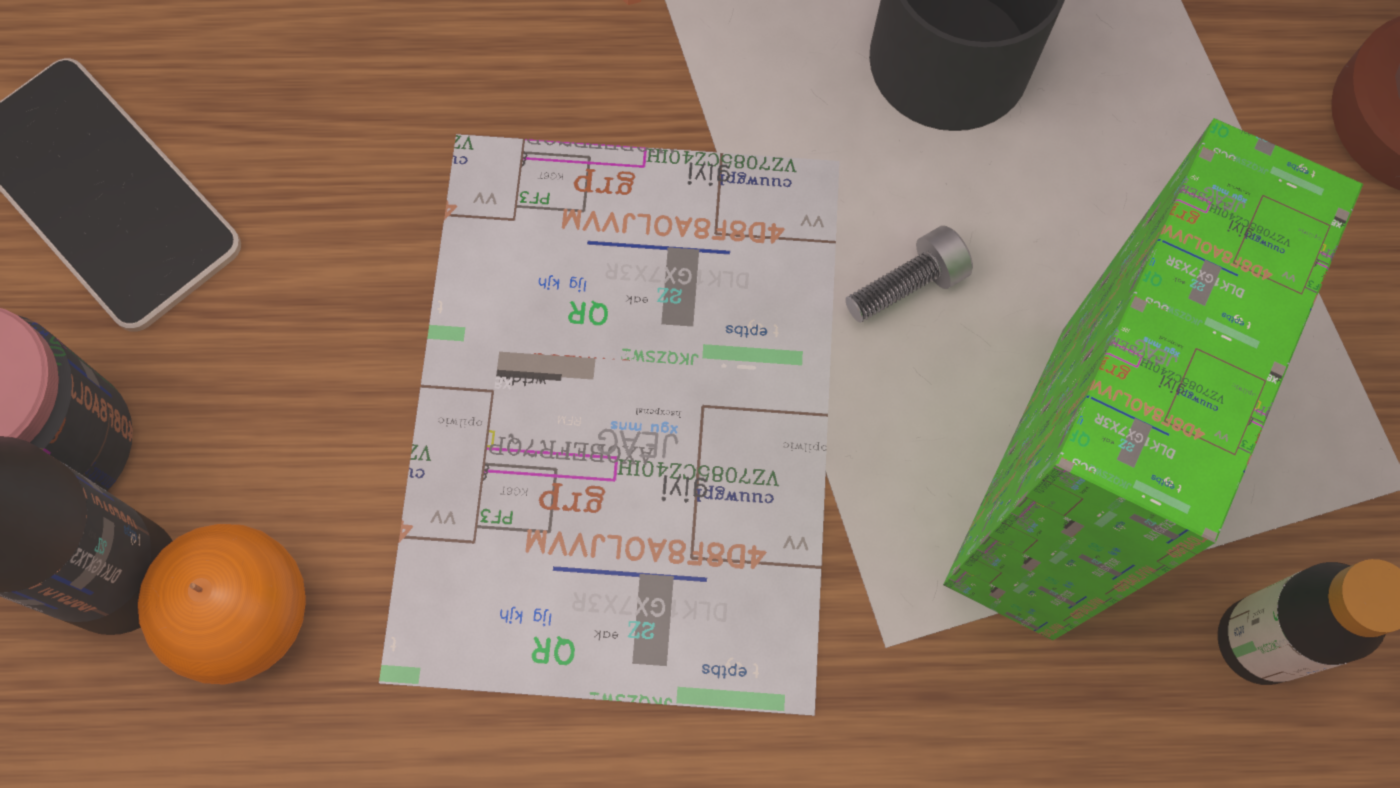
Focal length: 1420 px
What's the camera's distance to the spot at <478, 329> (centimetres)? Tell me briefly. I'd estimate 74.0 cm.
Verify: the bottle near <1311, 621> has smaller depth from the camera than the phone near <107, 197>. Yes
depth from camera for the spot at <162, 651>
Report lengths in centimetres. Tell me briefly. The spot at <162, 651> sits about 63.5 cm away.
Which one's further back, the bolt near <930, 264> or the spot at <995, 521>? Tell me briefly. The bolt near <930, 264>, I'd say.
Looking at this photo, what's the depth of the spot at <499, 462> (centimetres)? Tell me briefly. Around 71.8 cm.
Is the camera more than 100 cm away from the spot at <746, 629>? No
